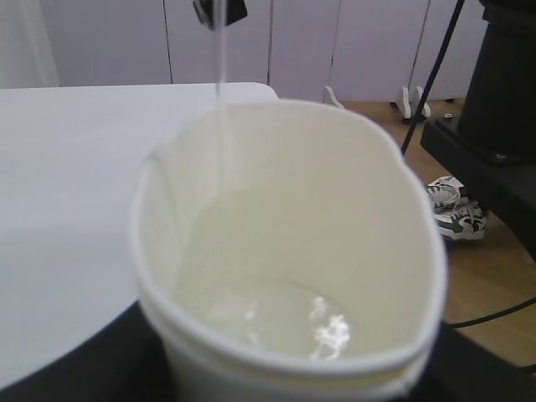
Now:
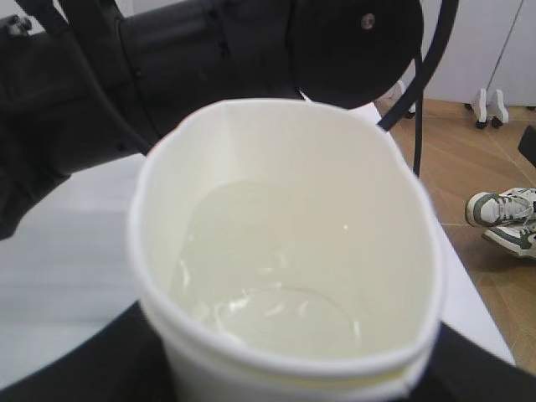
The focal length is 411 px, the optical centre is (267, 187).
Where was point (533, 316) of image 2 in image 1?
[472, 295]
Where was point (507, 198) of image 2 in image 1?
[435, 187]
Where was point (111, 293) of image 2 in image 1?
[21, 342]
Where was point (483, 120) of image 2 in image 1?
[408, 116]
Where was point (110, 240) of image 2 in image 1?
[18, 286]
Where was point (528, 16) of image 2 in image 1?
[436, 16]
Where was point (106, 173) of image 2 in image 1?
[13, 215]
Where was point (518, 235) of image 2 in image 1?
[450, 220]
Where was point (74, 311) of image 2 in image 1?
out of view
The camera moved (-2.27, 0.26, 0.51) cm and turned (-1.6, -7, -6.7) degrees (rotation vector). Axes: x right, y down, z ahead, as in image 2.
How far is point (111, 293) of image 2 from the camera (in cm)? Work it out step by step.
Match in image 1: (21, 342)
Lens distortion: small
Corrected for the turn = (21, 342) rotated by (1.6, 7, 6.7) degrees = (72, 295)
Shift in x = 72 - 111 = -39 px
Pixels from centre = 72 - 267 = -195 px
Depth = (focal length * move right - pixels from centre * move ahead) / shift = (411 * (-2.27) - (-195) * 0.51) / (-39) = (-932.97 - (-99.45)) / (-39) = -833.52 / (-39) = 21.4 cm
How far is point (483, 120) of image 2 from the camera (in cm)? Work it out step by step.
Match in image 1: (408, 116)
Lens distortion: small
Corrected for the turn = (408, 116) rotated by (1.6, 7, 6.7) degrees = (476, 121)
Shift in x = 476 - 483 = -7 px, too small to triangulate
Depth ≈ 197.3 cm
